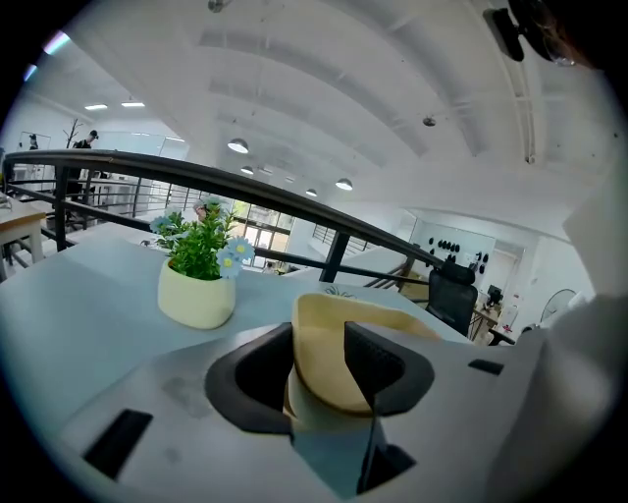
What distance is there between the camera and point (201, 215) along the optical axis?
174 mm

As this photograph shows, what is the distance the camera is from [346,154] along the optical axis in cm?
396.5

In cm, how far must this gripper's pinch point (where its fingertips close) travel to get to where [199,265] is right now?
18.6

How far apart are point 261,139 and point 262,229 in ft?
10.375

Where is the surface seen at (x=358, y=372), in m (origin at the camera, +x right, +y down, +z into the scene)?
(0.029, 0.085, 0.085)

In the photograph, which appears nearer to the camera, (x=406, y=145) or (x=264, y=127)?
(x=406, y=145)

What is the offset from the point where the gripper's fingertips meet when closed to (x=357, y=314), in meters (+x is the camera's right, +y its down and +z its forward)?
(0.041, 0.023, 0.057)

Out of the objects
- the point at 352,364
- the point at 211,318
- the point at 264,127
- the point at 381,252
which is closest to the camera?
the point at 352,364

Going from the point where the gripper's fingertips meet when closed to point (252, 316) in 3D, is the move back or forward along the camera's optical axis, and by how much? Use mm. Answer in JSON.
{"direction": "forward", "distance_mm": 132}

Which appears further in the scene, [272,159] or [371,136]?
[272,159]

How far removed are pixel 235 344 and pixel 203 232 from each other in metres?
0.167

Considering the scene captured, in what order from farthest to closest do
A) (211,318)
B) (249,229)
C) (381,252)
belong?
(249,229) → (381,252) → (211,318)

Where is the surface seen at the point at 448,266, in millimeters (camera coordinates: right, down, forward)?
(1129, 132, 1023)

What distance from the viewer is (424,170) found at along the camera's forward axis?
10.214 ft

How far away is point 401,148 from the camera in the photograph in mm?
3087

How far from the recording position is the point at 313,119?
295.2 cm

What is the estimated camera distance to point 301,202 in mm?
495

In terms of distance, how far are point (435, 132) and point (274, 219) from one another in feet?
18.472

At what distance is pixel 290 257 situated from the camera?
0.578 meters

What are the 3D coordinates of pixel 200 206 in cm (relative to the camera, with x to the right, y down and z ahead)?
(-16.7, -6.4, 17.7)

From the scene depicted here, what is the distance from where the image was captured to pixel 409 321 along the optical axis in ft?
0.529

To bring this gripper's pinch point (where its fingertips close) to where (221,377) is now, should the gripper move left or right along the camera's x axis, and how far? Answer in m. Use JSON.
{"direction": "left", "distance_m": 0.046}

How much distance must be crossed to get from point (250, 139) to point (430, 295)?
18.278 feet

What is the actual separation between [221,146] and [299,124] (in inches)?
109.35

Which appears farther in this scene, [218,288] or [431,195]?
[431,195]

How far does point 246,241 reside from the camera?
0.182m

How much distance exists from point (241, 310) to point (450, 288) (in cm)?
149.2
